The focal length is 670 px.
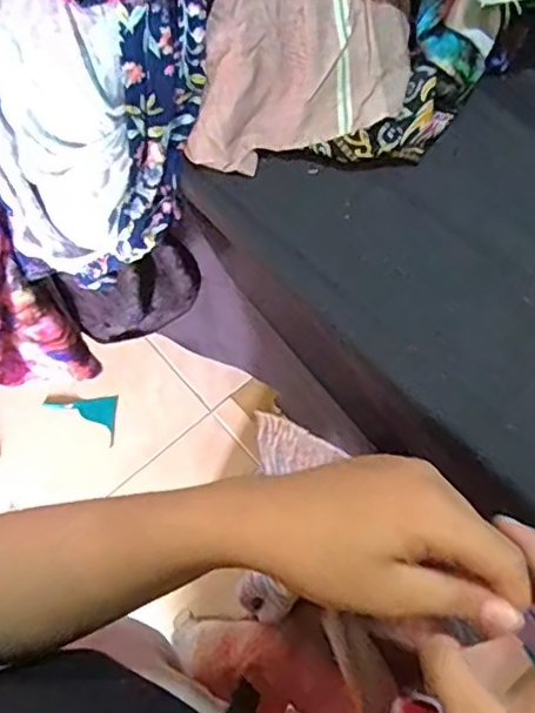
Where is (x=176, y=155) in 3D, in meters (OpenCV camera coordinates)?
(-0.066, -0.147, 0.491)

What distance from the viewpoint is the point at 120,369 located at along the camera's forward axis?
1346 millimetres

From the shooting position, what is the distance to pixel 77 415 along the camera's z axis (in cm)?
136.1

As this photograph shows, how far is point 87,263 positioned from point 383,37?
290 millimetres

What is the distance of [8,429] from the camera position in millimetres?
1333

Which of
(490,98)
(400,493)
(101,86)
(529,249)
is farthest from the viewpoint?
(490,98)

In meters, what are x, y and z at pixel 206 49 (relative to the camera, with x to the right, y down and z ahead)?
(-0.041, -0.206, 0.454)

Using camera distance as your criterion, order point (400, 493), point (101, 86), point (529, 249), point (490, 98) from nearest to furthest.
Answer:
1. point (400, 493)
2. point (101, 86)
3. point (529, 249)
4. point (490, 98)

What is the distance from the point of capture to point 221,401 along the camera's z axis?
138.2cm

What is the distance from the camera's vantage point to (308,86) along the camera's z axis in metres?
0.476

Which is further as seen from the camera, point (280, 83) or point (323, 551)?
point (280, 83)

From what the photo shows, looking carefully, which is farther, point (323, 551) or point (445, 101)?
point (445, 101)

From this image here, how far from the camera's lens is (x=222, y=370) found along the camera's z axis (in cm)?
136.3

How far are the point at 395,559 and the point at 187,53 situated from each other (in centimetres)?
35.3

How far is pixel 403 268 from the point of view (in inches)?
18.62

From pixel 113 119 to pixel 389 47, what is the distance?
0.675 ft

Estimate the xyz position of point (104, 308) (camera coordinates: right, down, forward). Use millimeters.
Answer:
(-183, -53, 748)

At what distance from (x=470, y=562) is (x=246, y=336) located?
822 millimetres

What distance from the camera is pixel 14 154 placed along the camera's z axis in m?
0.483

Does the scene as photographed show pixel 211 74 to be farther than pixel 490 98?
No

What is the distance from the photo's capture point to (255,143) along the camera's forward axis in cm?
49.0

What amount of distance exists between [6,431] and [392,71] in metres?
1.101

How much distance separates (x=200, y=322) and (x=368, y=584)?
82.8 centimetres
